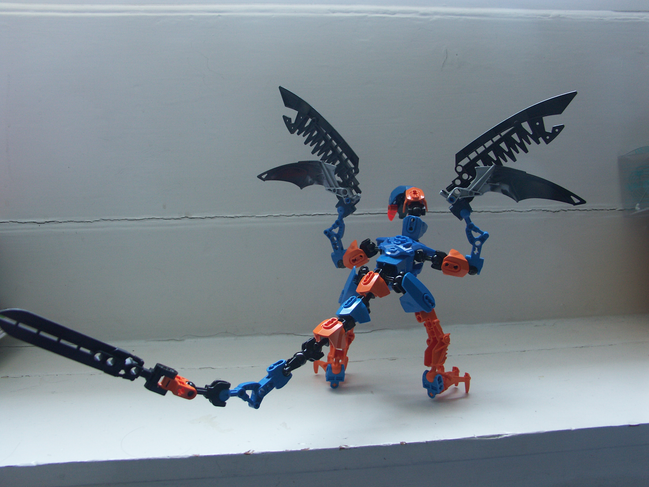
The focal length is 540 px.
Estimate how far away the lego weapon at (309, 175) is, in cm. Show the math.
Endpoints: (279, 87), (343, 267)
Physical size ≈ 18.1 cm
Size in pixels = √((343 − 279)² + (267 − 87)²) = 191 px
Depth = focal length × physical size / size in pixels = 540 × 18.1 / 191 = 51.2 cm
